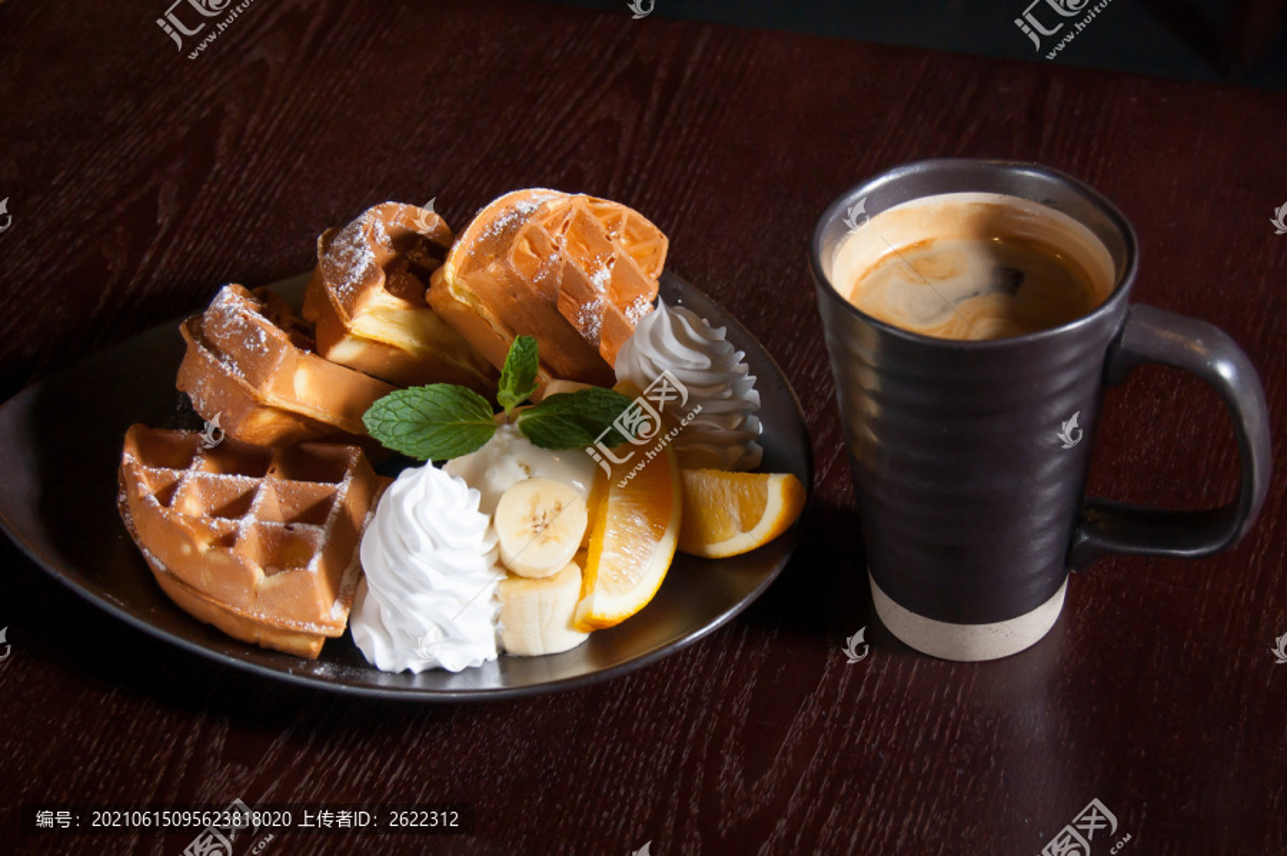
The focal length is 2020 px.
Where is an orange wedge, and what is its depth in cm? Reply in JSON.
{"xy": [629, 533], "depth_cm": 52.4}
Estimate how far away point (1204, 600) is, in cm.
52.7
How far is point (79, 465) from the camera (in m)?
0.582
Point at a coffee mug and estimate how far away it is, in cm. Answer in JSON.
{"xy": [1007, 429], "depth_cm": 45.9}
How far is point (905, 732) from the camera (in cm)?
50.7
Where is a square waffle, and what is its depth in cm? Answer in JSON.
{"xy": [252, 530], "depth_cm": 53.5}
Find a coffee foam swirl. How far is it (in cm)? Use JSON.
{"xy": [974, 267], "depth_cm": 49.6}
